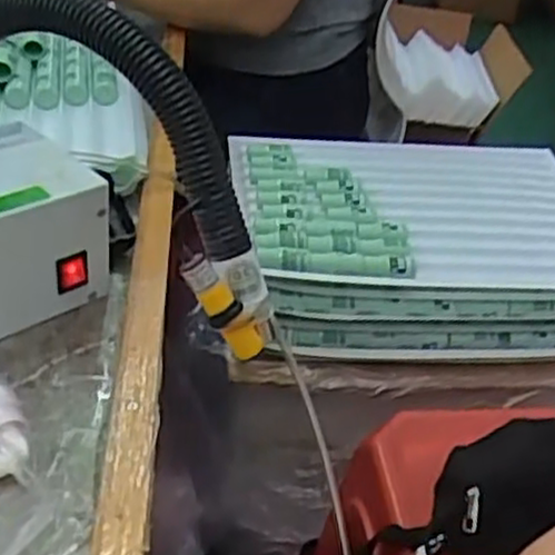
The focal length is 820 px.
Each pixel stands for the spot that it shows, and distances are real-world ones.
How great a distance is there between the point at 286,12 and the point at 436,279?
47.0 cm

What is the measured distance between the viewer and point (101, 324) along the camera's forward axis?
2.096 feet

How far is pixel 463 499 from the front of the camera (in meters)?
0.693

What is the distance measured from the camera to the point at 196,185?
0.468 metres

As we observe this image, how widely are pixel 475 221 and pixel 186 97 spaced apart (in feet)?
1.965

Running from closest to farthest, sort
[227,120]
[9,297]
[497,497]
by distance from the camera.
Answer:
1. [9,297]
2. [497,497]
3. [227,120]

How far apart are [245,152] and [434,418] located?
0.420m

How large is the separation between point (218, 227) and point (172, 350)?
518 millimetres

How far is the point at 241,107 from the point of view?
4.323ft

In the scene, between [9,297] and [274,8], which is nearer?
[9,297]

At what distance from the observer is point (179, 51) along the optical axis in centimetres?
117.6

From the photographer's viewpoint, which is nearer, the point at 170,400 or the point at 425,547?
the point at 425,547

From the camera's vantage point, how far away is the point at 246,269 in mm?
487

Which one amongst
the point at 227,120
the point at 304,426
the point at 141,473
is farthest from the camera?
the point at 227,120

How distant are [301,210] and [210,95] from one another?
43.4cm

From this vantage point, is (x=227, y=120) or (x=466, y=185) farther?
(x=227, y=120)

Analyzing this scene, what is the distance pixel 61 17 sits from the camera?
468mm

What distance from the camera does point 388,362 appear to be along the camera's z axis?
0.935 meters

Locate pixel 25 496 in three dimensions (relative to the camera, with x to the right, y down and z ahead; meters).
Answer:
(-0.145, 0.126, 0.485)

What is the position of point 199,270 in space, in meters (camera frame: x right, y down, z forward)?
(-0.044, -0.004, 0.462)

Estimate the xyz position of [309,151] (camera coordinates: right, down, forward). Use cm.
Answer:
(4.2, -16.5, 106.2)

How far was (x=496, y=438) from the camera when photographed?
0.779 meters

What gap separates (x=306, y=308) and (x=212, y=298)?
16.54 inches
